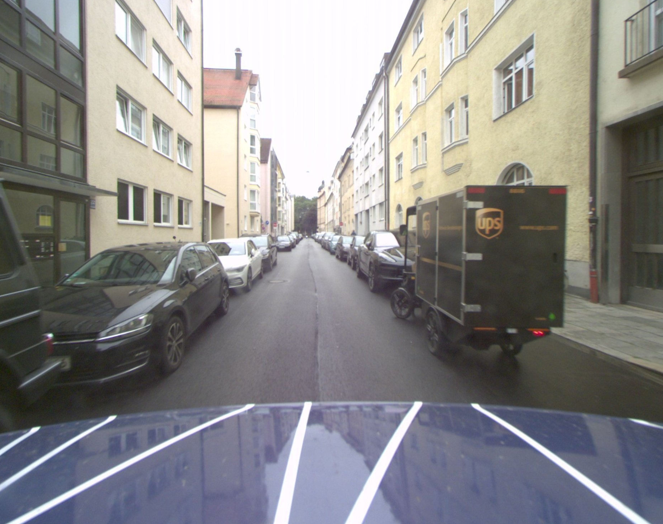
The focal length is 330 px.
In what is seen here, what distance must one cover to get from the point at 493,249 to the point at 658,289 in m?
5.46

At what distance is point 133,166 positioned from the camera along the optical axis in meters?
9.83

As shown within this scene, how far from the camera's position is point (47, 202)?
7.29 m

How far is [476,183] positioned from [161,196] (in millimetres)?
11587

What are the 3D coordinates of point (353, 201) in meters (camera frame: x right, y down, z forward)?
(2.76, -8.30, 44.09)

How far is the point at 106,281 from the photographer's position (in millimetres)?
4875

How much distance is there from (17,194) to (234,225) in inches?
843

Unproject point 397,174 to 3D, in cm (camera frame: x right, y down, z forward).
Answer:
(437, -597, 2224)

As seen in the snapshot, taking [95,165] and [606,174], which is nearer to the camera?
[606,174]

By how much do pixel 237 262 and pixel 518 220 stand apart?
7.15m

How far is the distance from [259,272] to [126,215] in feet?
14.7

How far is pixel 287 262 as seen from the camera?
18.5 metres

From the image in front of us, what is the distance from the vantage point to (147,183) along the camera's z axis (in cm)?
1079

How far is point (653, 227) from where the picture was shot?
648cm

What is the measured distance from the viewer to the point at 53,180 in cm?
677

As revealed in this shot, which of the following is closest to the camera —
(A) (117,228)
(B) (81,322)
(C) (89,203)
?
(B) (81,322)

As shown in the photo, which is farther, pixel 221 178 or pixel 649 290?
pixel 221 178

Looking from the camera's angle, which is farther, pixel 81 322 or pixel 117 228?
pixel 117 228

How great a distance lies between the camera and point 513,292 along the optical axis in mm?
3204

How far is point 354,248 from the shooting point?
570 inches

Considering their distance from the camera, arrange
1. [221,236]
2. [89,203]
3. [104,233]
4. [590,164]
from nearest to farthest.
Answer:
1. [590,164]
2. [89,203]
3. [104,233]
4. [221,236]

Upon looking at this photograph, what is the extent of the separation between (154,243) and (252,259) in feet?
15.2

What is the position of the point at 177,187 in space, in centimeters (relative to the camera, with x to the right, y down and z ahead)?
(-668, -320, 1338)
